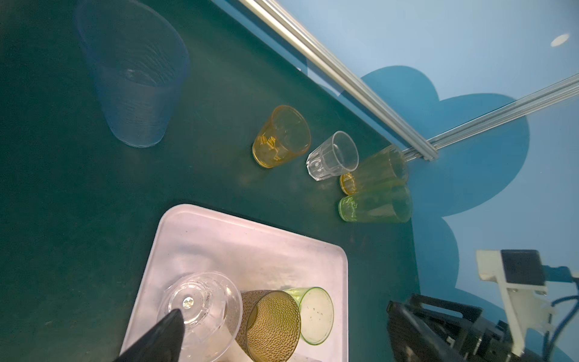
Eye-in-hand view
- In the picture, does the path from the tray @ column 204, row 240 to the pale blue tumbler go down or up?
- Up
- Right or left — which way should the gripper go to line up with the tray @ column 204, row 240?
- Left
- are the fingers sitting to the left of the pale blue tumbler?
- No
